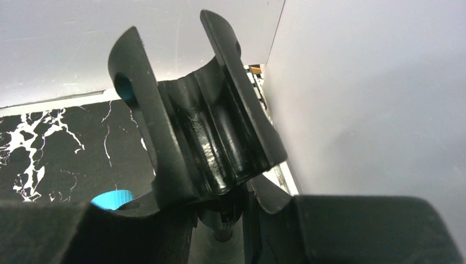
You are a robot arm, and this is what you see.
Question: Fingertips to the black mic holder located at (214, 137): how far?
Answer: 77 mm

